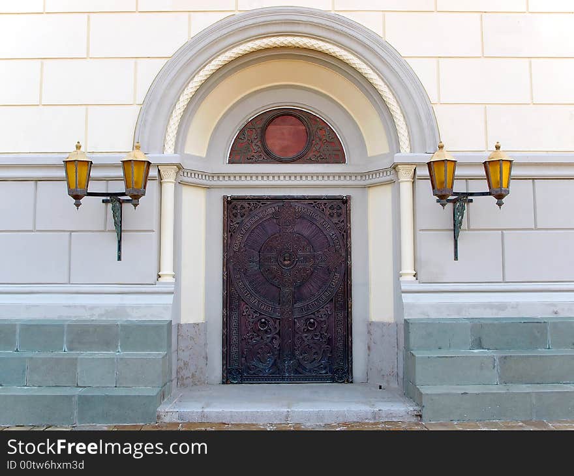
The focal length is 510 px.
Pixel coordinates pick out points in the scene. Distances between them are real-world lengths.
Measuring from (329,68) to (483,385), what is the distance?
4.13 metres

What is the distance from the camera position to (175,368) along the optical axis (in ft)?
19.8

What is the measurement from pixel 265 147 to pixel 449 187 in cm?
248

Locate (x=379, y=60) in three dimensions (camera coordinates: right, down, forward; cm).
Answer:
(109, -210, 601)

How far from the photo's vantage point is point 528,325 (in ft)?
18.5

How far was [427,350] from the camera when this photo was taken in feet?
18.3

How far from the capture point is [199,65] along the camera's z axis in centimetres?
598

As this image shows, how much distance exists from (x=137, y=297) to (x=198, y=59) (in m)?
2.86

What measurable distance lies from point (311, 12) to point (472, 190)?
2.83 meters

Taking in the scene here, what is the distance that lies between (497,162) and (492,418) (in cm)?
266

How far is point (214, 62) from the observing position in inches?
237

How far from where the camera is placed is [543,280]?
19.2 ft

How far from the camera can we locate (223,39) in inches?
237

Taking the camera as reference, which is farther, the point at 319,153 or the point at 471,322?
the point at 319,153

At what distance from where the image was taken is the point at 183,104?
6000 mm

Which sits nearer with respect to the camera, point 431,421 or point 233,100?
point 431,421

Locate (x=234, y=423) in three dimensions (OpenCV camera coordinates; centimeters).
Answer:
(-55, 193, 527)

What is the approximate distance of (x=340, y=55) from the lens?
20.0 feet

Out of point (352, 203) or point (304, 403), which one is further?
point (352, 203)

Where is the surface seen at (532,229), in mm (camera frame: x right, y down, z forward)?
(2859, -103, 5902)

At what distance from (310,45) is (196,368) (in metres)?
4.17
